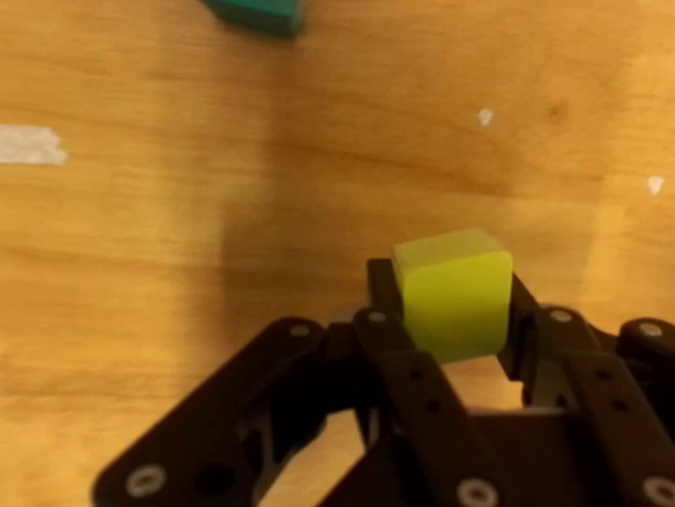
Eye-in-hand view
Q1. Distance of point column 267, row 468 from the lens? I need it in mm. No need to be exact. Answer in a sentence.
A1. Point column 267, row 468 lies at roughly 103 mm from the camera.

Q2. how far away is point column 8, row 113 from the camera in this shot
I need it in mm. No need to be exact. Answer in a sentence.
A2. In this image, the depth of point column 8, row 113 is roughly 185 mm.

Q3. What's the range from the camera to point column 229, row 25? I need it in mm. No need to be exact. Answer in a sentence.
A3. From the viewpoint of this photo, point column 229, row 25 is 181 mm away.

